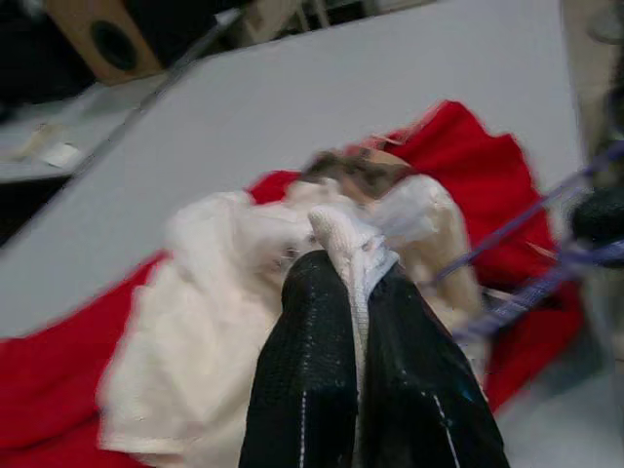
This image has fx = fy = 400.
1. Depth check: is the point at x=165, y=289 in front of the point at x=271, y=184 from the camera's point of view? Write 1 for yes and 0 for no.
1
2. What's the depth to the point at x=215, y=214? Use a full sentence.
From the viewpoint of this photo, the point at x=215, y=214 is 36.4 centimetres away.
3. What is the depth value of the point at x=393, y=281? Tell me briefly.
The depth at the point at x=393, y=281 is 7.3 centimetres.
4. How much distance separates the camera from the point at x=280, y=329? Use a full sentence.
Seen from the camera, the point at x=280, y=329 lies at a depth of 6.7 centimetres.
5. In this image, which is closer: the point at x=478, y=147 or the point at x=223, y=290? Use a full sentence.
In this photo, of the point at x=478, y=147 and the point at x=223, y=290, the one closer to the camera is the point at x=223, y=290.
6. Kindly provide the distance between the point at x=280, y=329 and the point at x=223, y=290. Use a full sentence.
The point at x=223, y=290 lies at a distance from the point at x=280, y=329 of about 23.6 centimetres.
